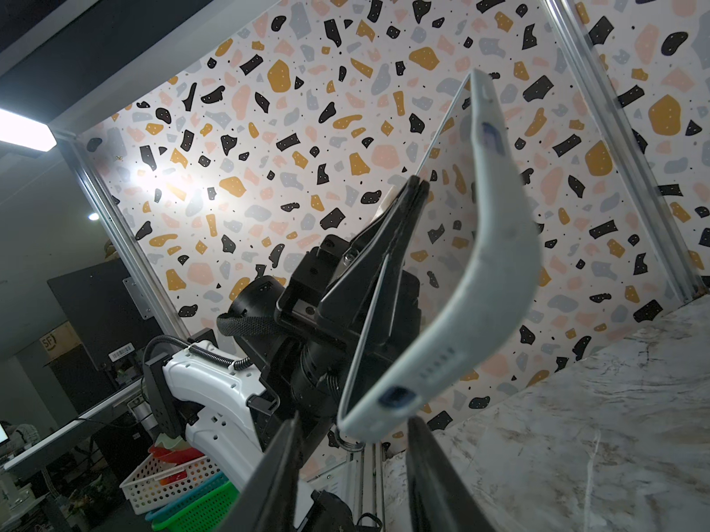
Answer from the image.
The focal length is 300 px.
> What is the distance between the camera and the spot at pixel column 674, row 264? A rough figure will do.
around 612 millimetres
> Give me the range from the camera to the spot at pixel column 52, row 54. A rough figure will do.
around 1630 millimetres
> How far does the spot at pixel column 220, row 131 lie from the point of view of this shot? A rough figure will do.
around 689 millimetres
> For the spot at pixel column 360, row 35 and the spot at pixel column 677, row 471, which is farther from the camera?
the spot at pixel column 360, row 35
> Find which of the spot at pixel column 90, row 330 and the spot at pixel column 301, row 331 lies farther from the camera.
the spot at pixel column 90, row 330
